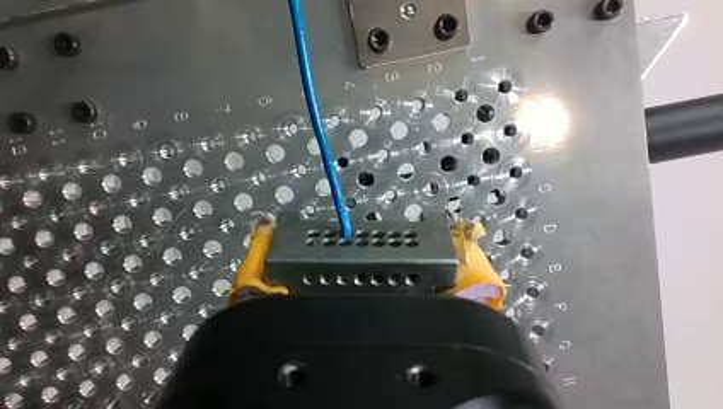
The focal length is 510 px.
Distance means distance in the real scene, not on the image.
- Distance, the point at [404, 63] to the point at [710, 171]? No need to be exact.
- 176 millimetres.
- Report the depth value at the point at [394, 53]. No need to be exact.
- 230 millimetres.
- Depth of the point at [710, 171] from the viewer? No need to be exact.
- 273 millimetres.
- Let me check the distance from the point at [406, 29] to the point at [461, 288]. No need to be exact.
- 153 millimetres.
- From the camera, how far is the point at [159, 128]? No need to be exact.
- 242 millimetres.
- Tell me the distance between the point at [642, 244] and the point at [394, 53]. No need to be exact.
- 150 millimetres.
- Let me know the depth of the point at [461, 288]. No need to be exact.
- 112 millimetres.
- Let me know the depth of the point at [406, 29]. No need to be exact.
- 229 millimetres.
